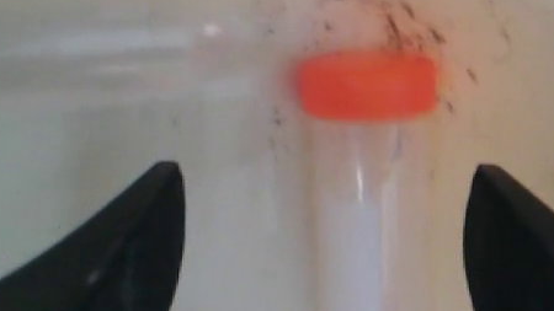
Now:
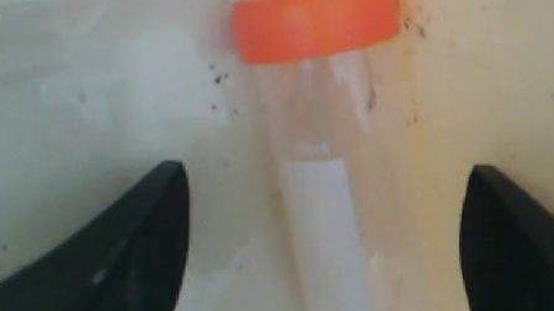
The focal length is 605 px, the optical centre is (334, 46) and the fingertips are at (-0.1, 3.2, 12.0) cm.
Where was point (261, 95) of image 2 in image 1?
[313, 141]
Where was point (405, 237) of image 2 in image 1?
[412, 271]
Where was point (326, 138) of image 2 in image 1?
[361, 186]
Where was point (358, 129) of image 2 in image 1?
[388, 182]
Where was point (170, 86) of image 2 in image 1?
[240, 121]
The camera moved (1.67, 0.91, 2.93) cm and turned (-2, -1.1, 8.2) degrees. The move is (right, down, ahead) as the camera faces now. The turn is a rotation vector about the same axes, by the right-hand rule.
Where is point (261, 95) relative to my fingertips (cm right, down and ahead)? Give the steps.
Same point in image 1: (313, 141)
Lens distortion: small
Corrected for the turn = (313, 141) rotated by (2, 1.1, -8.2) degrees = (337, 121)
Disparity in x = 337 - 261 = 76 px
Pixels from centre = 337 - 334 = 3 px
Depth = (focal length · move right - pixels from centre · move ahead) / disparity = (605 · 1.67 - 3 · 2.93) / 76 = (1010.35 - 8.79) / 76 = 1001.56 / 76 = 13.2 cm
Right of the camera = (x - centre x) · depth / focal length = (261 - 334) · 13.2 / 605 = -1.6 cm
Down from the camera = (y - centre y) · depth / focal length = (95 - 46) · 13.2 / 605 = 1.1 cm
From the fingertips = (right, down, depth) - fingertips = (-1.6, 1.1, 13.2) - (-0.1, 3.2, 12.0) = (-1.5, -2.1, 1.2) cm
Between the fingers? no
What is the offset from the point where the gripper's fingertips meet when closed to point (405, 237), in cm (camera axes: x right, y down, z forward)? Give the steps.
Same point in image 1: (412, 271)
Lens distortion: small
Corrected for the turn = (412, 271) rotated by (2, 1.1, -8.2) degrees = (452, 234)
Disparity in x = 452 - 405 = 47 px
Pixels from centre = 452 - 334 = 118 px
Depth = (focal length · move right - pixels from centre · move ahead) / disparity = (605 · 1.67 - 118 · 2.93) / 47 = (1010.35 - 345.74) / 47 = 664.61 / 47 = 14.1 cm
Right of the camera = (x - centre x) · depth / focal length = (405 - 334) · 14.1 / 605 = 1.7 cm
Down from the camera = (y - centre y) · depth / focal length = (237 - 46) · 14.1 / 605 = 4.5 cm
From the fingertips = (right, down, depth) - fingertips = (1.7, 4.5, 14.1) - (-0.1, 3.2, 12.0) = (1.8, 1.3, 2.1) cm
Between the fingers? no
